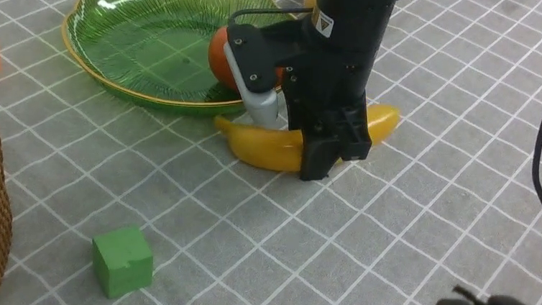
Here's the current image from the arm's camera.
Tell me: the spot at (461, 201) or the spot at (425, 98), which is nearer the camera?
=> the spot at (461, 201)
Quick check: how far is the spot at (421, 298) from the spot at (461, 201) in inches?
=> approximately 4.9 in
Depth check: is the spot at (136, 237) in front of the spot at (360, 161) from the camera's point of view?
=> yes
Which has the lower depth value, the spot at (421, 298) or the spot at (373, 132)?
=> the spot at (421, 298)
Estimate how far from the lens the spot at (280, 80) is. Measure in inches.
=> approximately 20.8 in
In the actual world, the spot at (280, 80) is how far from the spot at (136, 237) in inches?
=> approximately 6.7 in
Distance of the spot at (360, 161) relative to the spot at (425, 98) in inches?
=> approximately 5.4 in
